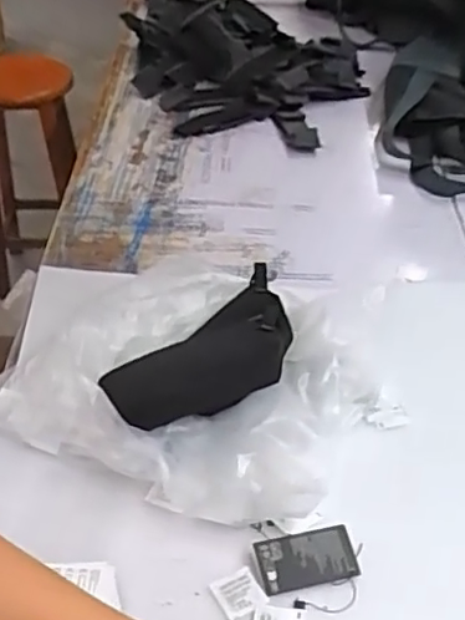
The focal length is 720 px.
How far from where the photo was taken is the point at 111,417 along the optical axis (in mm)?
692

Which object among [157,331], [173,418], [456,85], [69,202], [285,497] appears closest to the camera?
[285,497]

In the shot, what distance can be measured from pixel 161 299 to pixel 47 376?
0.147m

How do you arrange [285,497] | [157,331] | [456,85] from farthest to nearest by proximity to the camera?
[456,85] → [157,331] → [285,497]

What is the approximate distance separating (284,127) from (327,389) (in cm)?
72.2

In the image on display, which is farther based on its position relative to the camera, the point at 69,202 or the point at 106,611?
the point at 69,202

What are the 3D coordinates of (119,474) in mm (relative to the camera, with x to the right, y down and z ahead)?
(-110, 161, 686)

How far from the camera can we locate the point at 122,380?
72.5 cm

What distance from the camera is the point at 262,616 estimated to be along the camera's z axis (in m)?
0.583

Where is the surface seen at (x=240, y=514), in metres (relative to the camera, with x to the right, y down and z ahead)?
(0.007, 0.186, 0.639)

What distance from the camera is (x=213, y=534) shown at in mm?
652

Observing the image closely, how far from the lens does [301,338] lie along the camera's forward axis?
81.6 centimetres

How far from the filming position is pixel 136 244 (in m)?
1.043

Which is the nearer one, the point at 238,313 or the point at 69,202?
the point at 238,313

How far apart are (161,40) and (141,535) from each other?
1167 millimetres

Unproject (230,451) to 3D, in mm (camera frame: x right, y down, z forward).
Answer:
(-2, 133, 667)

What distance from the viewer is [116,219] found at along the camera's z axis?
1086 mm

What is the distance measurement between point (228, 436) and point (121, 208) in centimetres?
52.5

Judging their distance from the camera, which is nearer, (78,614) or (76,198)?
(78,614)

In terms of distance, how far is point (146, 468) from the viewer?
0.680m

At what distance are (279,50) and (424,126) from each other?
373 mm

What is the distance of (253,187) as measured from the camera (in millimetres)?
1239

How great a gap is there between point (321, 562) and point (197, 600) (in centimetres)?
11.8
